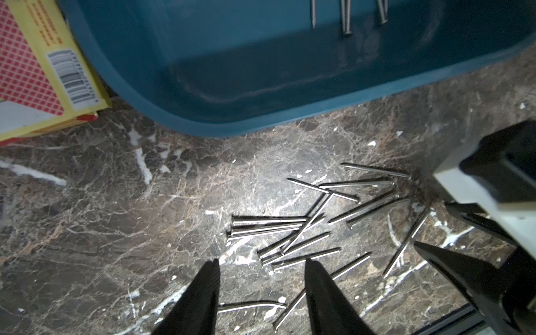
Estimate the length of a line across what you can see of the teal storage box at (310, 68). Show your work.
Actual size ~ 17.7 cm
Edge pixels: (95, 68), (479, 68)
Apparent size = 479 - 95 = 384 px
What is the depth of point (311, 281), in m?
0.083
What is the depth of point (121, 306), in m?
0.162
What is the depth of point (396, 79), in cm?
9.3
